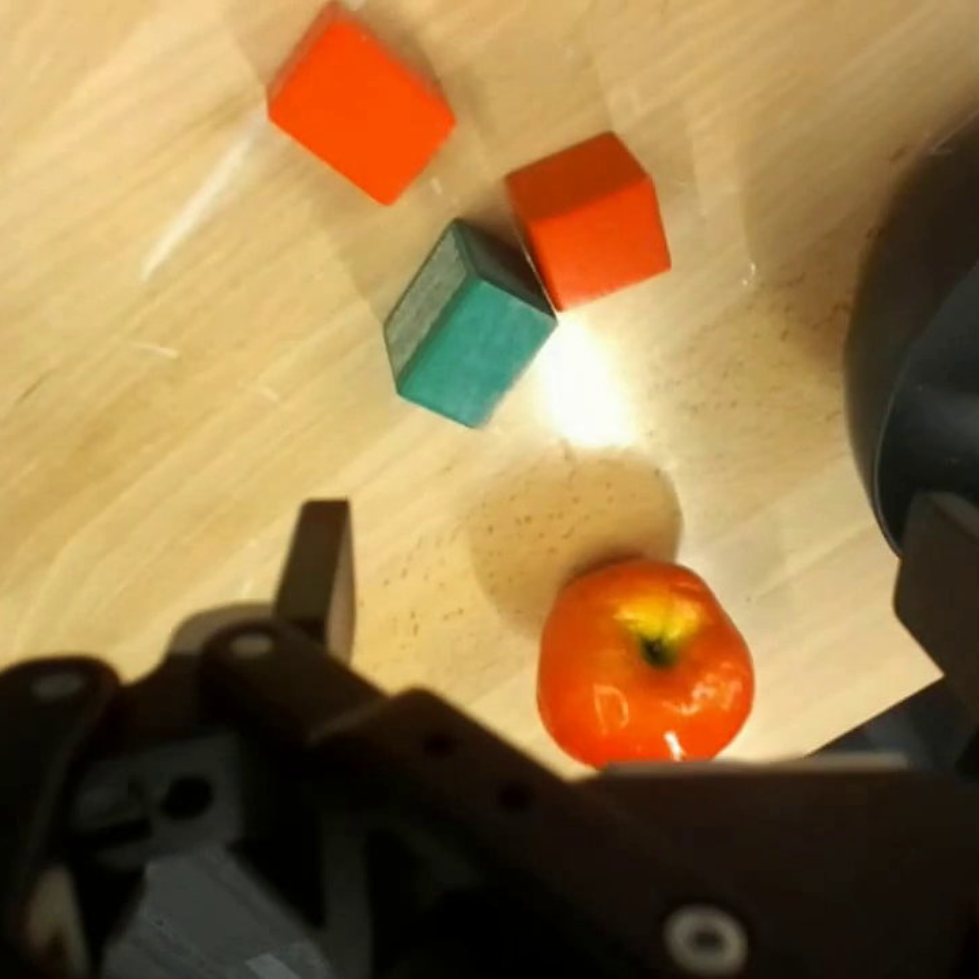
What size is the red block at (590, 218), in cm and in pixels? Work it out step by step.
Actual size ≈ 4.1 cm
Edge pixels: (563, 149), (619, 288)
Size in pixels = √((619 − 563)² + (288 − 149)²) = 150 px
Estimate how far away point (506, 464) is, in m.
0.33
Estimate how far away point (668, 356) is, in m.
0.32
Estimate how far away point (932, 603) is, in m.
0.15
